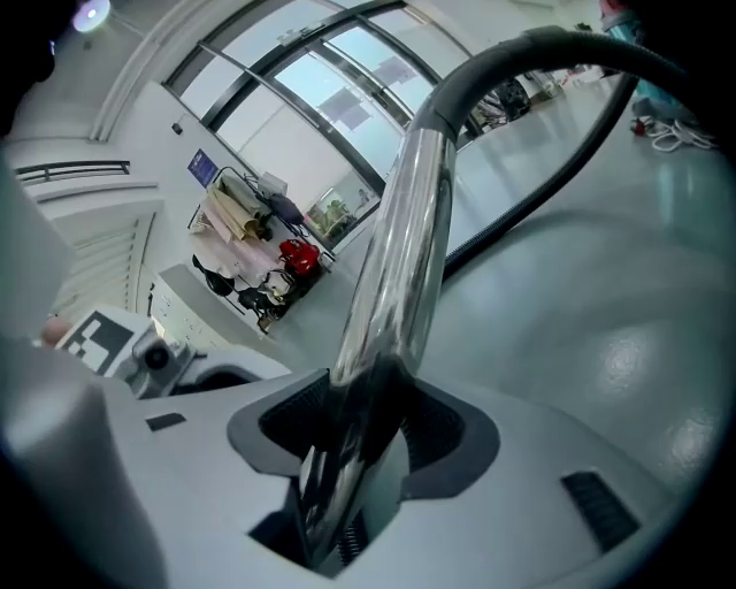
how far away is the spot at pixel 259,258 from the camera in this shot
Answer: 151 centimeters
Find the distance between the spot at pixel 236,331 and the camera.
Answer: 192 centimeters
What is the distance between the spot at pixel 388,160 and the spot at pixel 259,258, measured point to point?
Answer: 184 centimeters
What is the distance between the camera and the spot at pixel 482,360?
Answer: 20 centimeters
